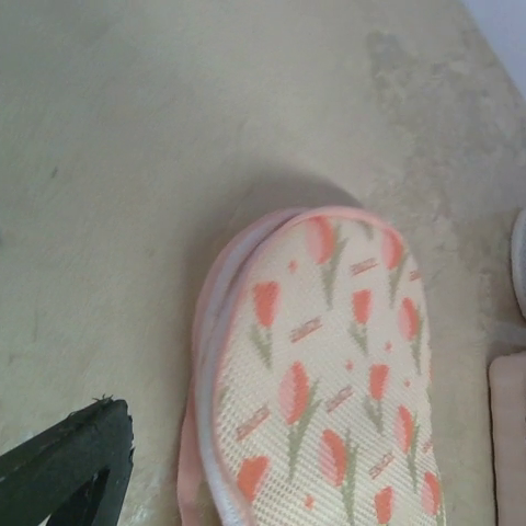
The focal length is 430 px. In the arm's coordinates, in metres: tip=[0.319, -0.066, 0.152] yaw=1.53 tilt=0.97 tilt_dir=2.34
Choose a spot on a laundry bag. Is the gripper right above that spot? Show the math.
Laundry bag: pixel (307, 430)
Going straight down, the gripper lands at: (111, 383)
Error right in the image ≈ 0.090 m
Error up in the image ≈ -0.027 m
Image right, in the arm's axes = (cos(yaw), sin(yaw)) = (cos(1.53), sin(1.53)) = (0.041, 0.999)
Image up, in the arm's axes = (-sin(yaw), cos(yaw)) = (-0.999, 0.041)
Move = error right × image right + error up × image up = 0.090 × (0.041, 0.999) + (-0.027) × (-0.999, 0.041) = (0.031, 0.089) m
New position = tip + move = (0.319, -0.066) + (0.031, 0.089) = (0.350, 0.023) m
Length of the move = √(0.031² + 0.089²) = 0.094 m
Lined up (within 0.02 m)? 0.094 ≥ 0.02, so no
